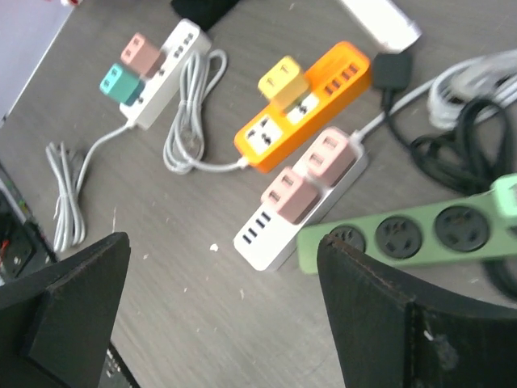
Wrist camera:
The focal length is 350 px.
Would the green power strip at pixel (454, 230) mostly fit inside a crop of the image's right half?
A) yes
B) no
A
Suppose a light puff of air blows the pink plug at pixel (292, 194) slightly toward the camera's left. Do the pink plug and the green power strip end up closer together or further apart?
A) further apart
B) closer together
A
